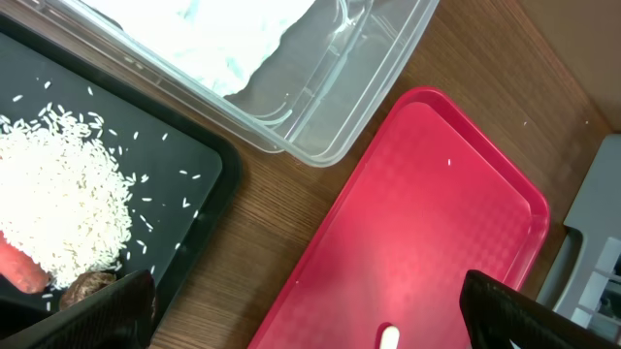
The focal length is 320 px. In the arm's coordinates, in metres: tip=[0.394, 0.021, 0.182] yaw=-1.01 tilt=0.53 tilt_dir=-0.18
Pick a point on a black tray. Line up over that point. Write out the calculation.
Black tray: pixel (37, 62)
Where the gripper would land: (230, 199)
Error right in the image ≈ -0.129 m
Error up in the image ≈ 0.101 m
Image right, in the arm's axes = (cos(yaw), sin(yaw)) = (cos(-1.01), sin(-1.01)) = (0.532, -0.847)
Image up, in the arm's axes = (-sin(yaw), cos(yaw)) = (0.847, 0.532)
Move = error right · image right + error up · image up = -0.129 · (0.532, -0.847) + 0.101 · (0.847, 0.532) = (0.017, 0.163) m
Target = tip + move = (0.394, 0.021) + (0.017, 0.163) = (0.411, 0.184) m
Distance to move = √(0.017² + 0.163²) = 0.164 m
Already lined up (within 0.02 m)? 0.164 ≥ 0.02, so no
